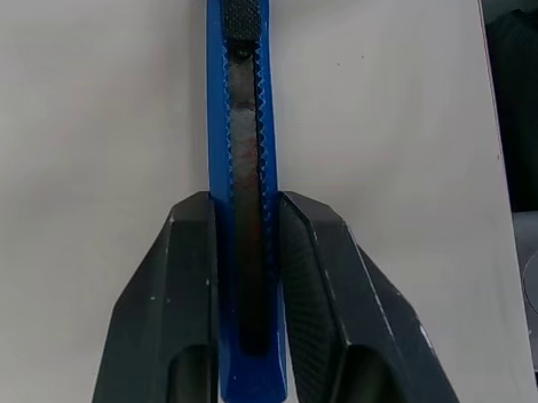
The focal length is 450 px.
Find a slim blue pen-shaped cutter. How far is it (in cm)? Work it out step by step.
Pixel: (240, 127)
Edge pixels: (208, 166), (274, 163)
Apparent size = sqrt((274 - 208)^2 + (166 - 163)^2) = 66 px
Actual size: about 1.4 cm
Depth = focal length * actual size / apparent size = 450 * 1.4 / 66 = 9.5 cm
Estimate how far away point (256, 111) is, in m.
0.098
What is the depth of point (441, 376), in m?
0.057
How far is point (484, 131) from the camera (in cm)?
11.6
